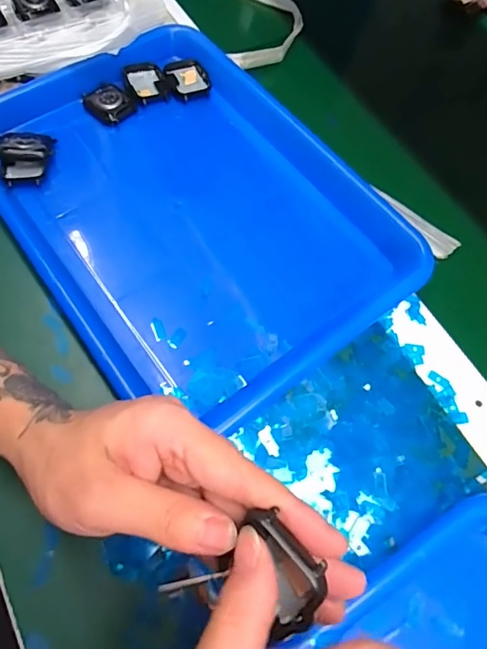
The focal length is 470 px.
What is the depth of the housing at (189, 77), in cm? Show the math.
Opposite edges: (164, 79), (209, 79)
Real span ≈ 4.4 cm
Span in pixels = 209 - 164 = 45 px
Depth = focal length × real span / span in pixels = 470 × 4.4 / 45 = 46.0 cm
